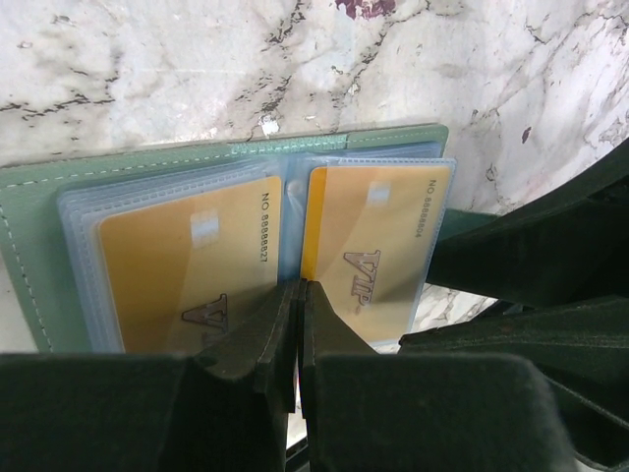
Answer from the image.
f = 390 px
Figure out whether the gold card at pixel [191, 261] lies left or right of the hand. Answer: From what I can see, left.
